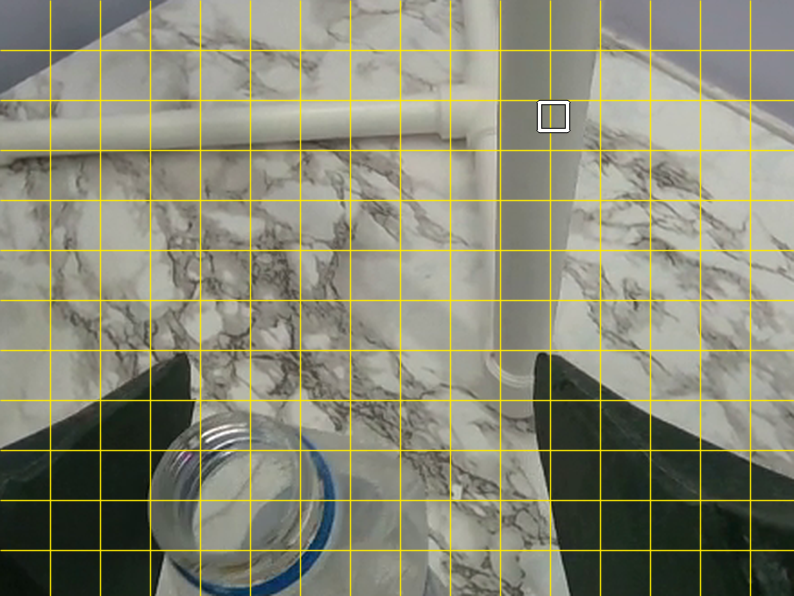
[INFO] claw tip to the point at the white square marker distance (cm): 9
